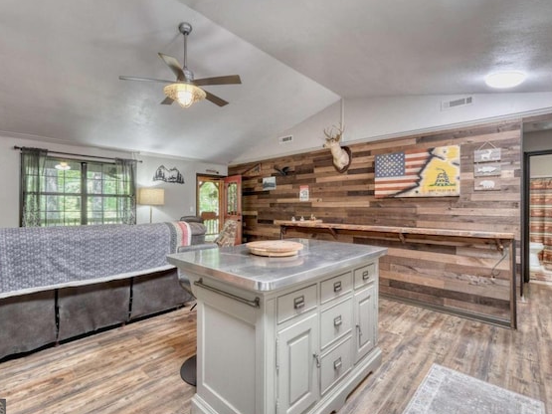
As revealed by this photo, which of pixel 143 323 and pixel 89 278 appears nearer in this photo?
pixel 89 278

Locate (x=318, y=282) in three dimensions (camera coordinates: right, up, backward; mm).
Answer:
(244, -437, -1609)

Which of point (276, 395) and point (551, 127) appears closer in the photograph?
point (276, 395)

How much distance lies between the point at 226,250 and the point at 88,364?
149 centimetres

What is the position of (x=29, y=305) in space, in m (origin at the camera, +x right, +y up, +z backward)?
(-2.05, -0.82, -2.16)

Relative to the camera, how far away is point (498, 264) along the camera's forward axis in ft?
10.4

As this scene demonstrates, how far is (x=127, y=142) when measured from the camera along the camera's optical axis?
535 centimetres

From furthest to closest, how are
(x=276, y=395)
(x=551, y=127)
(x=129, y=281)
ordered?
1. (x=551, y=127)
2. (x=129, y=281)
3. (x=276, y=395)

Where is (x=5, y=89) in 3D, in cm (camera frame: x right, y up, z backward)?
(-358, 156, -342)

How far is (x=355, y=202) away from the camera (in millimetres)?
4520

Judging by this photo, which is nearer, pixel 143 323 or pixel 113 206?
pixel 143 323

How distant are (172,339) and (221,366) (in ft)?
4.24

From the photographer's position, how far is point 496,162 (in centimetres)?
329

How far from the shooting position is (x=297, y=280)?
1.31m

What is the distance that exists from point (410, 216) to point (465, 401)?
95.9 inches

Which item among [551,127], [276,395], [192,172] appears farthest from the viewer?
[192,172]

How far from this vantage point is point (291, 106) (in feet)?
16.6

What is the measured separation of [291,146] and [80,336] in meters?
4.55

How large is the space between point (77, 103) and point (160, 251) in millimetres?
2849

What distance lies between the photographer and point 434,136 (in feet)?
12.3

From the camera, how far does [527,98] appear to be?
10.3 feet

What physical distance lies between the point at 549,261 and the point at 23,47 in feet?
31.0

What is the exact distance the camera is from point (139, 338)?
2.55 metres
